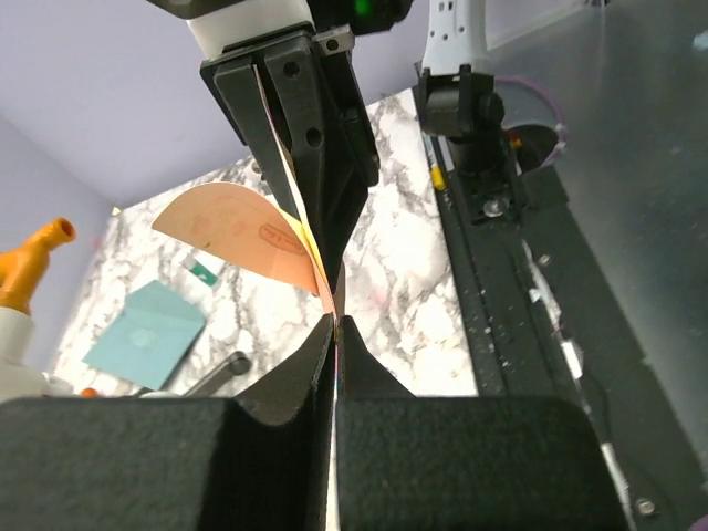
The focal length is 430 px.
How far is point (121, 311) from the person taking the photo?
2.459ft

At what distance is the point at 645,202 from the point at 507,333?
0.207 m

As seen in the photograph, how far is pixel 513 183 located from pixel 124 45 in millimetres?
676

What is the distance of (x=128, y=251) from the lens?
0.852m

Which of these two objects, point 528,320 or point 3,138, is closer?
point 528,320

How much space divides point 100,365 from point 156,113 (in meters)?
0.476

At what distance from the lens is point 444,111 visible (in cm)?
48.0

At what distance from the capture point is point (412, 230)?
57.9 cm

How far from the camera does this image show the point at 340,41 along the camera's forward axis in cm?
21.3

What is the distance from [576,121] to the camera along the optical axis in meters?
0.560

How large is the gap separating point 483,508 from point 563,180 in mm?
559

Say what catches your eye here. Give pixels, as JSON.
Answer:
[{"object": "curled sheet", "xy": [250, 235]}]

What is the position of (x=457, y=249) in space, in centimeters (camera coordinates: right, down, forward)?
(12.2, -2.6, 53.4)

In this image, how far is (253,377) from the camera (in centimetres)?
54.9

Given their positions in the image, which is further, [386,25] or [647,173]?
[647,173]

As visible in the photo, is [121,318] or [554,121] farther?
[121,318]

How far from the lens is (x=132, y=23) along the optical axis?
0.701 m

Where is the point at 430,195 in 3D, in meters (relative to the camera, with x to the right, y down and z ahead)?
(0.101, -0.105, 0.600)
